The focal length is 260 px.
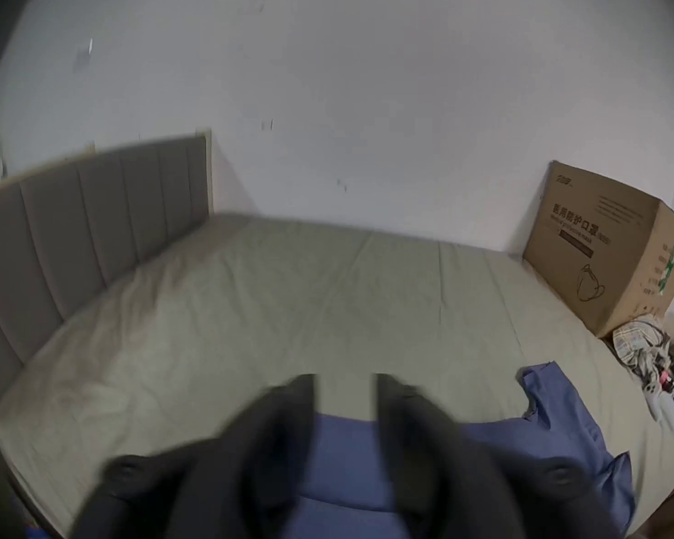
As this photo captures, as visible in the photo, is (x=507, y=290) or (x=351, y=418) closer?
(x=351, y=418)

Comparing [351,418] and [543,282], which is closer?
[351,418]

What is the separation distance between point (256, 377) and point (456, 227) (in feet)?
3.236

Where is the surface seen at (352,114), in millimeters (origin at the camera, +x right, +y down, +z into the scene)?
(55, -586, 864)

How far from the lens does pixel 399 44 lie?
2.310 ft

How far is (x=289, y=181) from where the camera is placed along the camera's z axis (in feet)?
3.338

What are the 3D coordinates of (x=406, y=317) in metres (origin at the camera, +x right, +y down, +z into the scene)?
(0.160, 0.112, 0.576)

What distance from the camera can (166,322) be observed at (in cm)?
45.8

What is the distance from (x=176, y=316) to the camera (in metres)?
0.481

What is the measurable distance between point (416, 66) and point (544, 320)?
3.233 ft

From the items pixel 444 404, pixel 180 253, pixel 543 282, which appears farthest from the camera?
pixel 543 282

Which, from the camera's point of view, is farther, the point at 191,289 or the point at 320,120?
the point at 320,120

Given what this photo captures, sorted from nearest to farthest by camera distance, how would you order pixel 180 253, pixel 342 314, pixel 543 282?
pixel 342 314, pixel 180 253, pixel 543 282

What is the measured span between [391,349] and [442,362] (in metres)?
0.107

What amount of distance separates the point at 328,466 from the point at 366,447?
2.31 inches

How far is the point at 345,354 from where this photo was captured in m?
0.463

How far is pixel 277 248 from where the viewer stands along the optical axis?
2.664 ft

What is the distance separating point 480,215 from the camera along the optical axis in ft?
3.285

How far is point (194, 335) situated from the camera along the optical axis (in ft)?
1.467

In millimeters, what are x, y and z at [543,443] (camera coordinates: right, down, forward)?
(338, 293, 271)

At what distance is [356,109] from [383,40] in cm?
30.6

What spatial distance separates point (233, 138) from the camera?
0.940m

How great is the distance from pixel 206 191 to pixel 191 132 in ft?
0.960
